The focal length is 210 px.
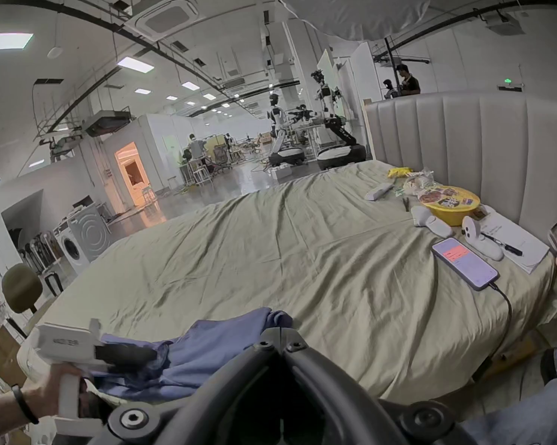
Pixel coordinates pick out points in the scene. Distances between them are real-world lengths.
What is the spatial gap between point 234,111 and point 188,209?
4.890 m

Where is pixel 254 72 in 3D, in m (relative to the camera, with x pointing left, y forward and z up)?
(0.906, 6.702, 5.642)

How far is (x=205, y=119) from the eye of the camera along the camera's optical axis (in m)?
7.002

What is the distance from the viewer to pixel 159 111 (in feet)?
21.410

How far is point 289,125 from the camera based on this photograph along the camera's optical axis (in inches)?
154.32

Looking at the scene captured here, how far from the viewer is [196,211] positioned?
1.244 m

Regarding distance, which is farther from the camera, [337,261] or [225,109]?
[225,109]

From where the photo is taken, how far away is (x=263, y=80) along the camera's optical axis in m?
6.840

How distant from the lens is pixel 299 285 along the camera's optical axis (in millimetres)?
435

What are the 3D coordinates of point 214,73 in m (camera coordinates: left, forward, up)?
(2.455, 6.711, 5.786)

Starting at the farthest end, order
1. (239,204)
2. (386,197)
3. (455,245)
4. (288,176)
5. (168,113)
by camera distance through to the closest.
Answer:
(168,113) → (288,176) → (239,204) → (386,197) → (455,245)

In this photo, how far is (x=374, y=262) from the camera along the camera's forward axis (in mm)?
427

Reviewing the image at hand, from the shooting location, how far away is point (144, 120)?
5.864m

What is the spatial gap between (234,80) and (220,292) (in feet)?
28.124

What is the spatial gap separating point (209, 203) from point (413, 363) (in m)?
3.873

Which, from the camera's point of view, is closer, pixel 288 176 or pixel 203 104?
pixel 288 176

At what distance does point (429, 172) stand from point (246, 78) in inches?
326.27

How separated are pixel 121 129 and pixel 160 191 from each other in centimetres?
285.0

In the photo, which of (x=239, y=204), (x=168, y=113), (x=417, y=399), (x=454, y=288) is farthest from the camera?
(x=168, y=113)

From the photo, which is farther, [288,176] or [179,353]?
[288,176]

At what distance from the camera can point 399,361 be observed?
0.223 m

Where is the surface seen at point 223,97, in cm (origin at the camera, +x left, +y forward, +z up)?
(206.1, 699.3, 471.3)

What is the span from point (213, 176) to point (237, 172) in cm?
116.2
